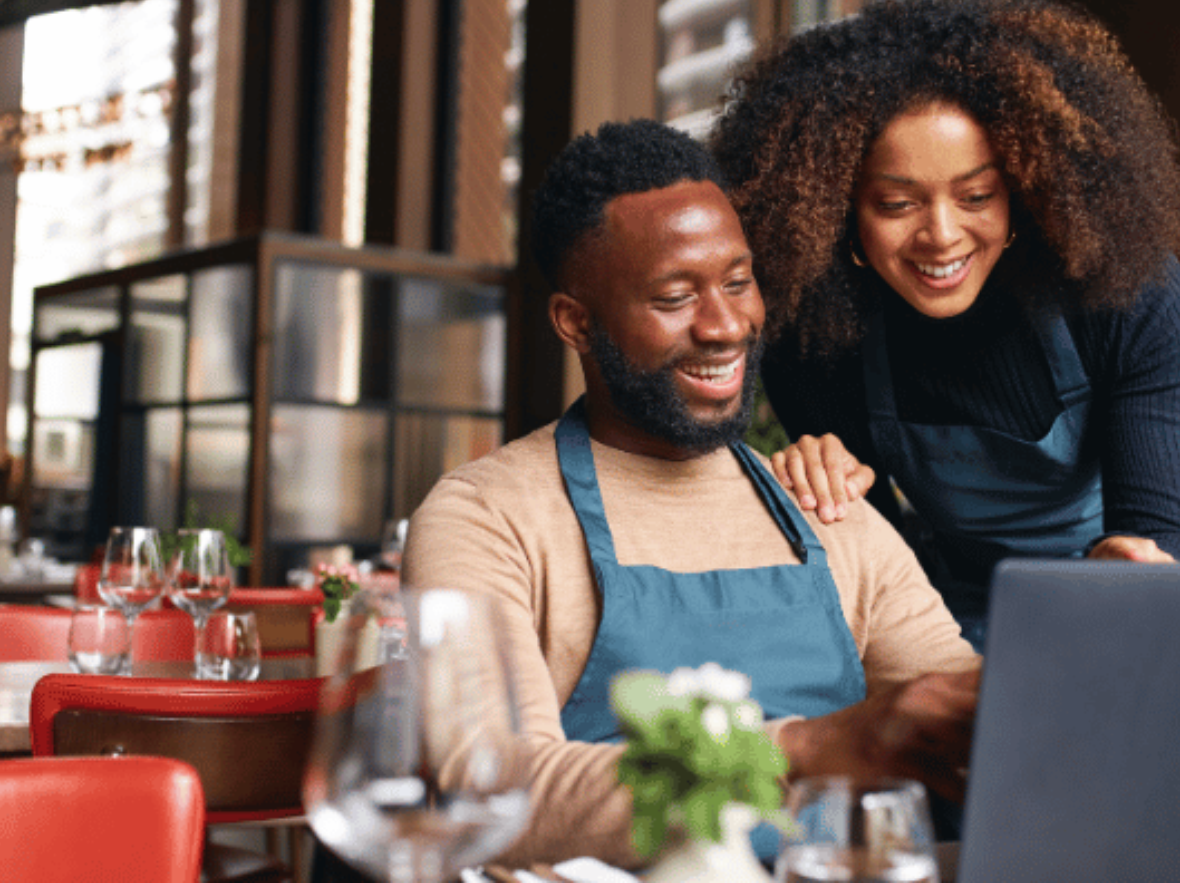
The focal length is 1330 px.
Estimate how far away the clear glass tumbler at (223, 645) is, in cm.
213.1
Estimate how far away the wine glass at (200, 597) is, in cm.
220.1
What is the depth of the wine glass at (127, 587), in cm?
215.0
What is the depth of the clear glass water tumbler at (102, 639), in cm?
215.4
